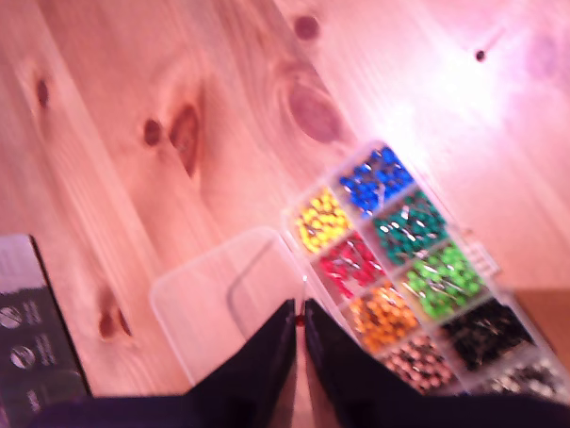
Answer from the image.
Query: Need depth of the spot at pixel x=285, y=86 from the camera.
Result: 21.3 cm
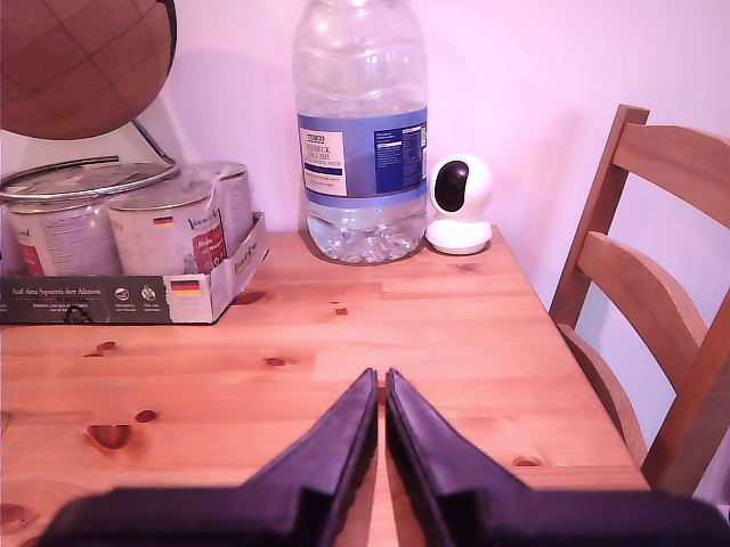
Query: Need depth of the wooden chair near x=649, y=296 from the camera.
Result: 47.1 cm
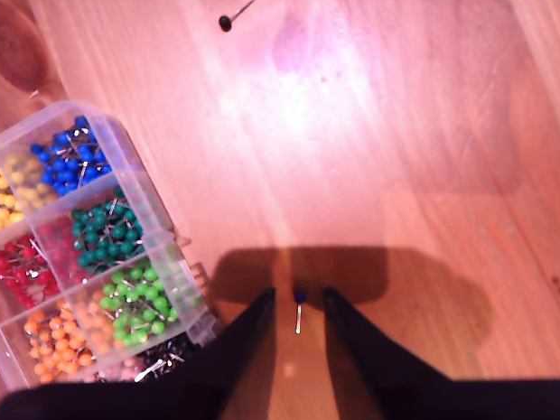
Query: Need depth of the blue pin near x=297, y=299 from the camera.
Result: 13.2 cm
